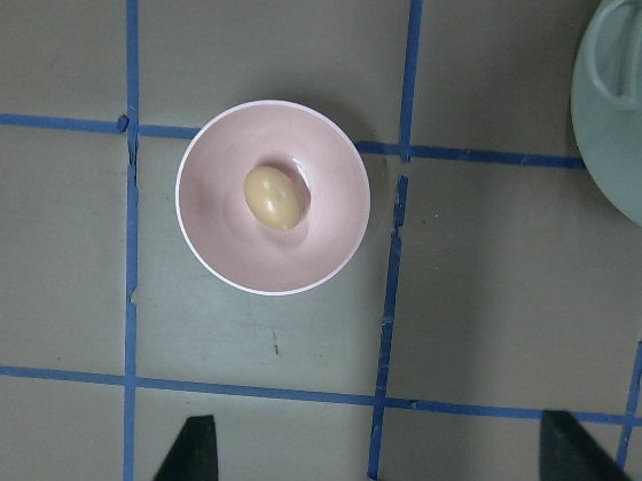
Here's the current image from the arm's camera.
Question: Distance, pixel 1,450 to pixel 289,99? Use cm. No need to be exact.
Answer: around 45 cm

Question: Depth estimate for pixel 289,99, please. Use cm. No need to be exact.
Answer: around 46 cm

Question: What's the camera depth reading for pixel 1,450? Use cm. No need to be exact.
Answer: around 54 cm

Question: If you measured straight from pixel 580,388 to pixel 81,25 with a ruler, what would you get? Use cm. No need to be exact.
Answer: around 56 cm

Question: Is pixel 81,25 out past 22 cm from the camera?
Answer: yes

